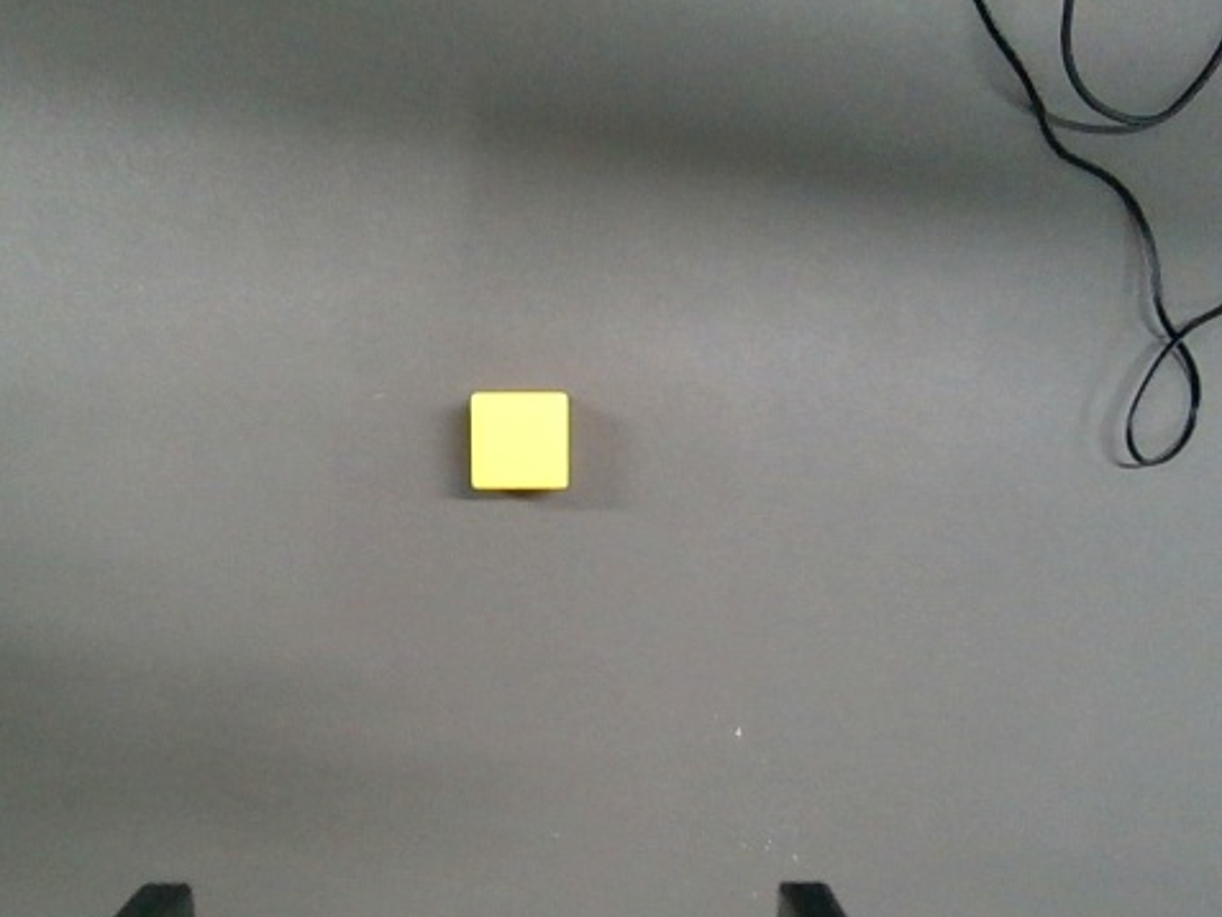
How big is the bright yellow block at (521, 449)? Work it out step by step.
Actual span: about 5.1 cm
Edge pixels: (521, 393), (521, 490)
Apparent span = 490 - 393 = 97 px
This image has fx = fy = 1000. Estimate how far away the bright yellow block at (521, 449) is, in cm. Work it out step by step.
Depth = focal length * actual span / apparent span = 1000 * 5.1 / 97 = 52.6 cm
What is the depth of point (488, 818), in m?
0.599
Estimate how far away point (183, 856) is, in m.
0.605
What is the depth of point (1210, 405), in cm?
56.0
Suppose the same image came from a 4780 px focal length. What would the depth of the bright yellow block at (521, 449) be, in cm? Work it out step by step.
Depth = focal length * actual span / apparent span = 4780 * 5.1 / 97 = 251.3 cm
